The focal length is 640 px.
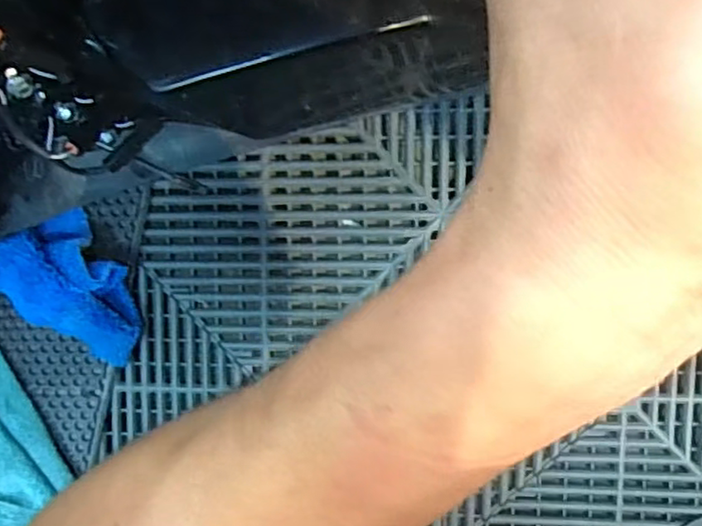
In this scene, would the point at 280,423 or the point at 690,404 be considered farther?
the point at 690,404

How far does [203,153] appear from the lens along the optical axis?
1.698 ft

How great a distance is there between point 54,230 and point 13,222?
1.33 inches

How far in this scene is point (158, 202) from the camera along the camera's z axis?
52.3cm

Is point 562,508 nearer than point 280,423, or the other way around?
point 280,423

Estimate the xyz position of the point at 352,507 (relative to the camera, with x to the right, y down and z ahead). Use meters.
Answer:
(0.000, 0.056, 0.141)

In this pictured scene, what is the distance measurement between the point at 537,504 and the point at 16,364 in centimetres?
43.7

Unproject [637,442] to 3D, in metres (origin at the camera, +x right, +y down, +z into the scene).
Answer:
(0.224, 0.143, 0.496)

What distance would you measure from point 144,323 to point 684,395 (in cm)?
42.9

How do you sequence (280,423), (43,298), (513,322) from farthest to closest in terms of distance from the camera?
(43,298) → (280,423) → (513,322)

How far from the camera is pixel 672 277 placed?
9.8 cm

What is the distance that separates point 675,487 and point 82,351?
1.598ft

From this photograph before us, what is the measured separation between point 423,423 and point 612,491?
1.460 ft

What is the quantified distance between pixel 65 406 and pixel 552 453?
1.305ft

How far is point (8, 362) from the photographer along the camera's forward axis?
51.3cm

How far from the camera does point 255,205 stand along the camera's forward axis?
0.525 meters

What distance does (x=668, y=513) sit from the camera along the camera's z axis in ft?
1.609

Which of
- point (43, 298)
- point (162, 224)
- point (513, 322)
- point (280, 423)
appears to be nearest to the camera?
point (513, 322)

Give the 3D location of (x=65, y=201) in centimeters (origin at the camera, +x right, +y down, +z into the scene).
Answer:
(-23.2, -4.7, 52.1)

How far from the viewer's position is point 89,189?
520mm

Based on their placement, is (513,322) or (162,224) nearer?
(513,322)

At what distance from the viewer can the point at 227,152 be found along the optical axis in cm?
52.2

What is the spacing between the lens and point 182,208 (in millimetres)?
524
